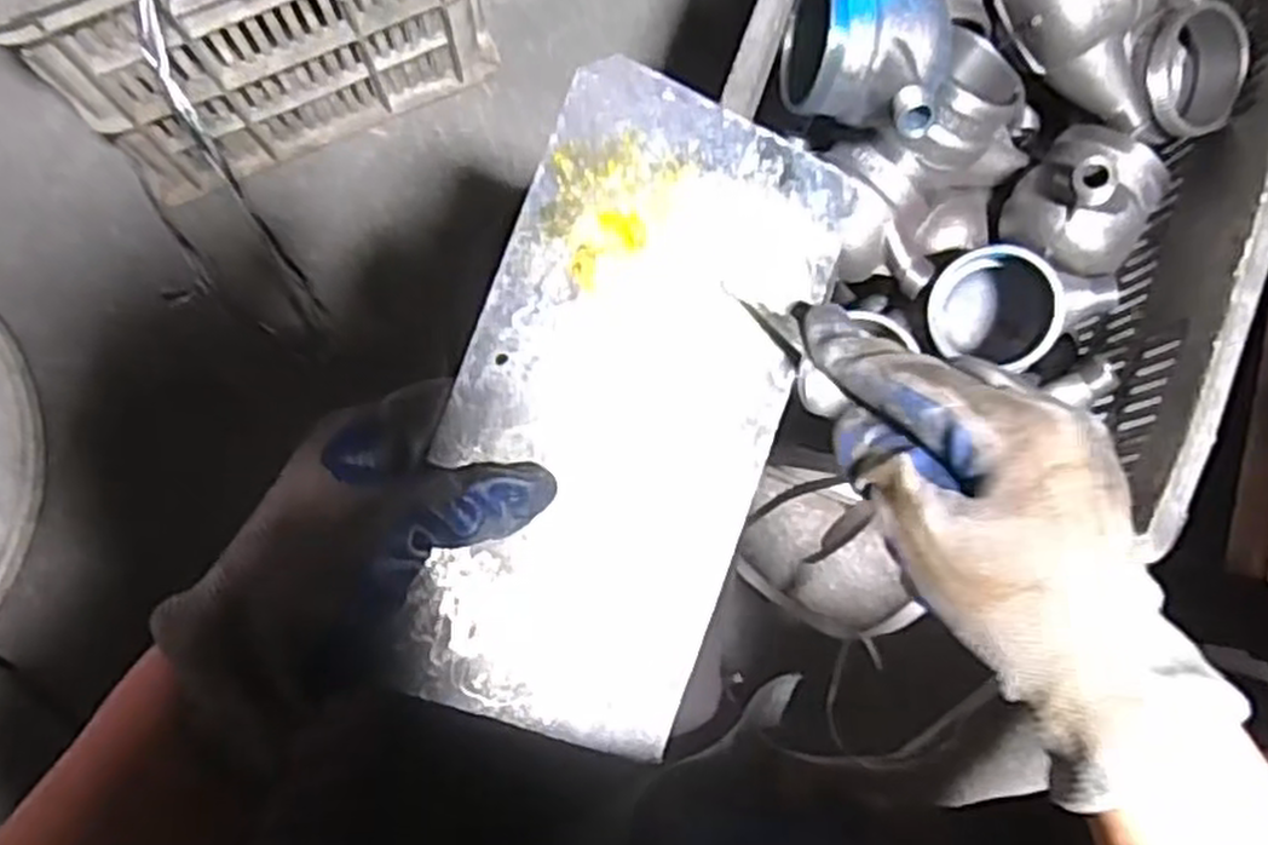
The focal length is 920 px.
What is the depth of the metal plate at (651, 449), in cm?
33.7
